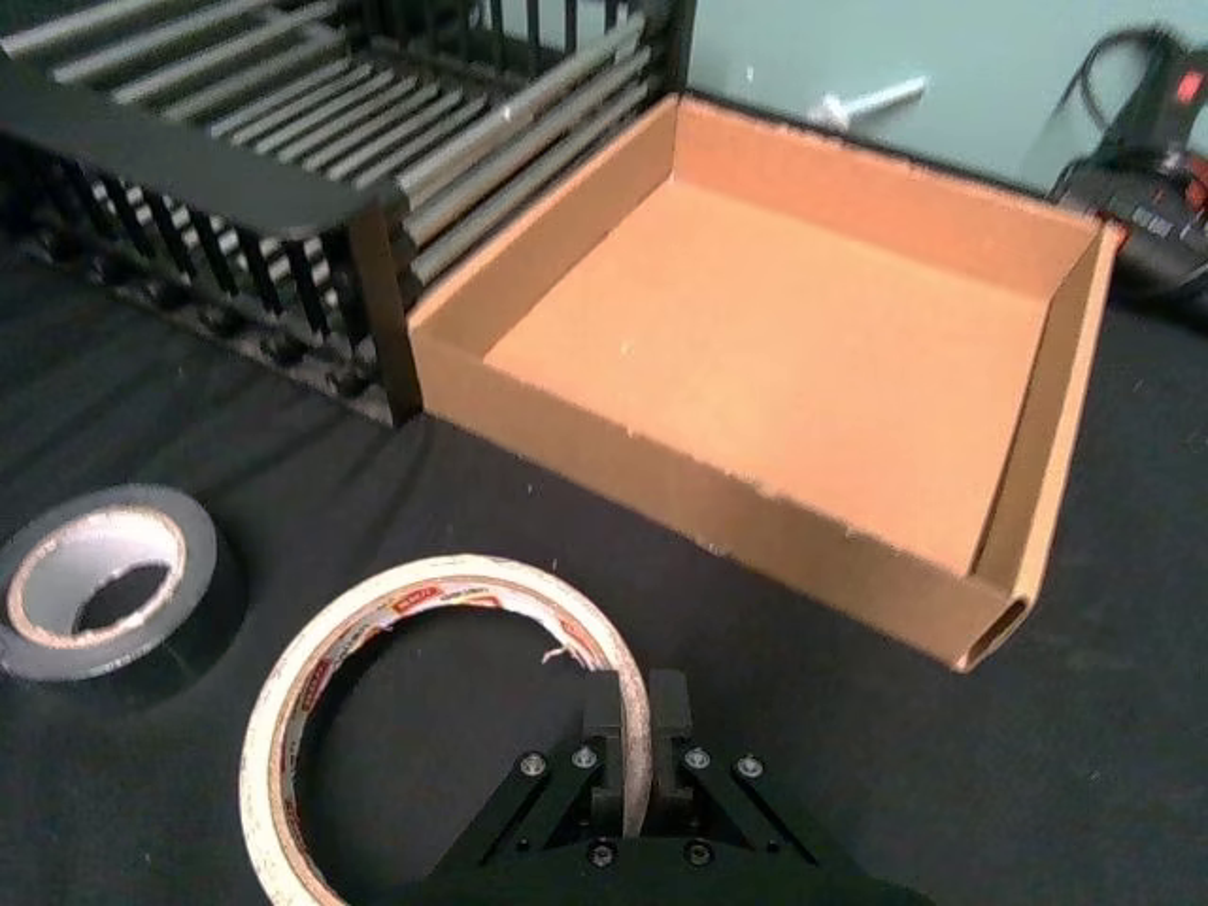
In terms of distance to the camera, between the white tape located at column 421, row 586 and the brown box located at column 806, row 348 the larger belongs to the brown box.
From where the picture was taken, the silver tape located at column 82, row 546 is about 20.9 cm away.
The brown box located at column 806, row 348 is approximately 20.2 cm in width.
